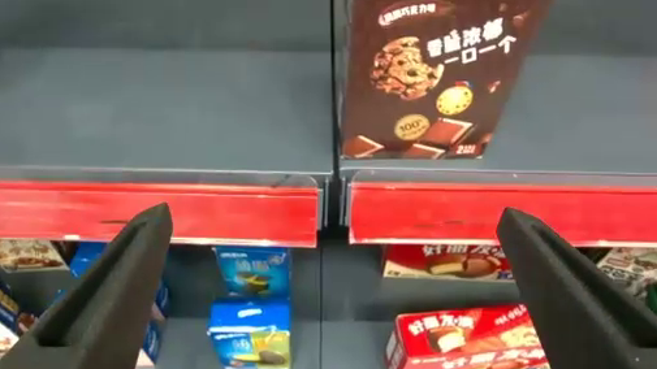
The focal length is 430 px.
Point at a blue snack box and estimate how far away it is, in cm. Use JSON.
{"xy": [250, 321], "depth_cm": 50.0}
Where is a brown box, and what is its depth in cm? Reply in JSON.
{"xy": [435, 51], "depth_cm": 20.2}
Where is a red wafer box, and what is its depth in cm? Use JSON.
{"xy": [475, 343], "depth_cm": 49.3}
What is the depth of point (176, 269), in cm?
67.4
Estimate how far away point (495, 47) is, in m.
0.20
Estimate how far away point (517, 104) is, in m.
0.29
